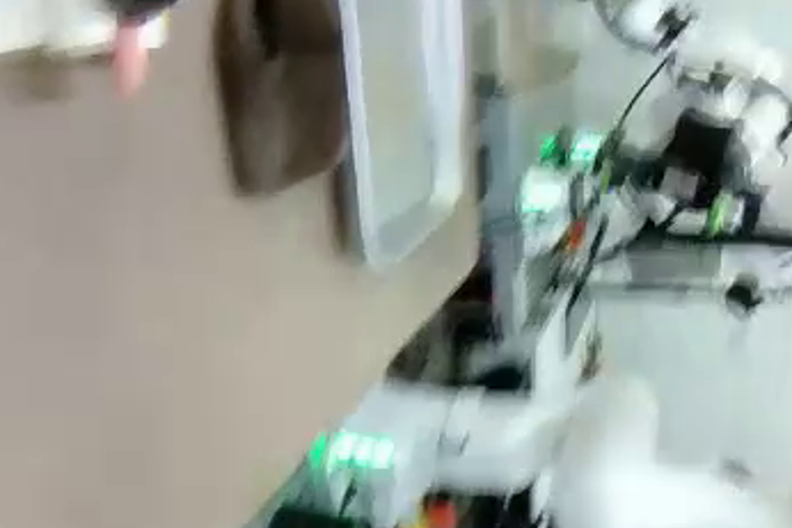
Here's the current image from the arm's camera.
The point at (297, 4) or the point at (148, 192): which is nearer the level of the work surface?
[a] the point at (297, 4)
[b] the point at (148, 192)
[b] the point at (148, 192)
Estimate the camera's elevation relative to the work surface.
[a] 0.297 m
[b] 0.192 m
[a] 0.297 m
